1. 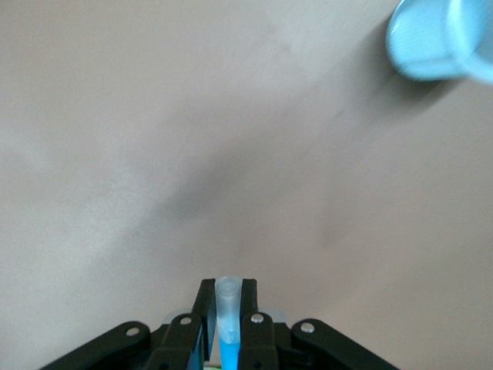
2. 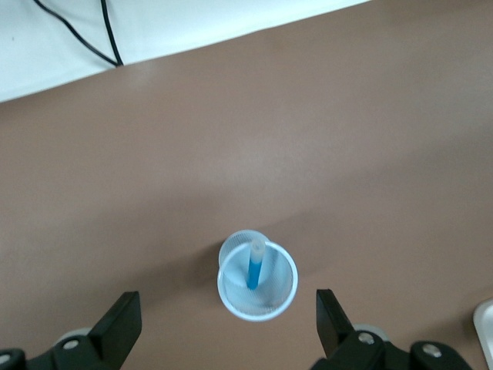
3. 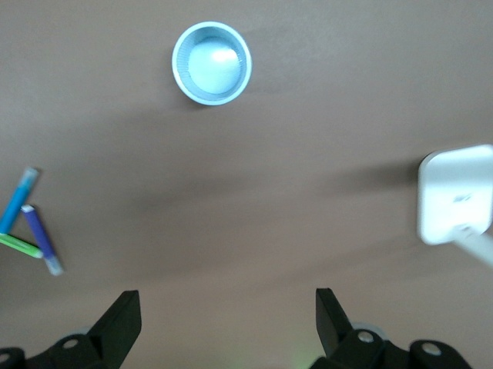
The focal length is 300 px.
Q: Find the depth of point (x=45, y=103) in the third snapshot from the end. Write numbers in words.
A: three hundred five millimetres
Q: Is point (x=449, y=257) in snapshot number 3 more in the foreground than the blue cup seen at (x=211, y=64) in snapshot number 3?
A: no
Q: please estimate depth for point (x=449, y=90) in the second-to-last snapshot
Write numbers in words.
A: four hundred sixty-four millimetres
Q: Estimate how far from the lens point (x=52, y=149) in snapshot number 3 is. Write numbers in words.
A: four hundred sixty-one millimetres
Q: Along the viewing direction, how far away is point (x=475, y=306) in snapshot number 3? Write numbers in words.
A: six hundred three millimetres
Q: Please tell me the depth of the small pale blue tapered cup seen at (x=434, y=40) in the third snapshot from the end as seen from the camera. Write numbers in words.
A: two hundred millimetres
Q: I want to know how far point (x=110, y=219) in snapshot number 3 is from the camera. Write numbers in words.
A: five hundred five millimetres
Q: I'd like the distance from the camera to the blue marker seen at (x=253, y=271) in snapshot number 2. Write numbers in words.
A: three hundred sixty-six millimetres
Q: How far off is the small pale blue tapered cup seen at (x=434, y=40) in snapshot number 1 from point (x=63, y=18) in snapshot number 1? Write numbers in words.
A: three hundred seventeen millimetres
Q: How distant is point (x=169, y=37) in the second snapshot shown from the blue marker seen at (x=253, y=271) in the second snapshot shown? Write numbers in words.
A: three hundred forty-five millimetres
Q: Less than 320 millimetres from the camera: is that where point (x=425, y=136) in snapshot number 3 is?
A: no
